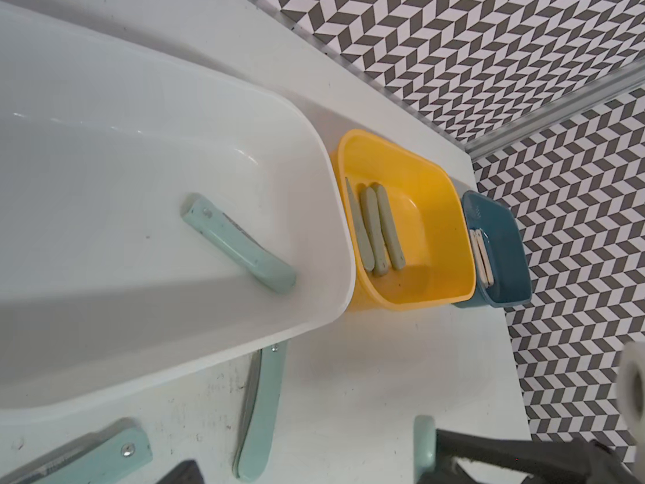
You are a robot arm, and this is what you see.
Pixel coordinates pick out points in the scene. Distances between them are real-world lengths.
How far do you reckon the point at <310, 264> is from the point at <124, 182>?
149mm
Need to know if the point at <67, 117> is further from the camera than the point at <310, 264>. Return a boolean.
false
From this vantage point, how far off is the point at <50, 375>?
227mm
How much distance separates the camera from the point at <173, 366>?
204mm
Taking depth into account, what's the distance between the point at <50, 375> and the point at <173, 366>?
74mm
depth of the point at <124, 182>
281mm
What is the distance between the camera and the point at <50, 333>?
232mm
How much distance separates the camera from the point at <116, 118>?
282mm
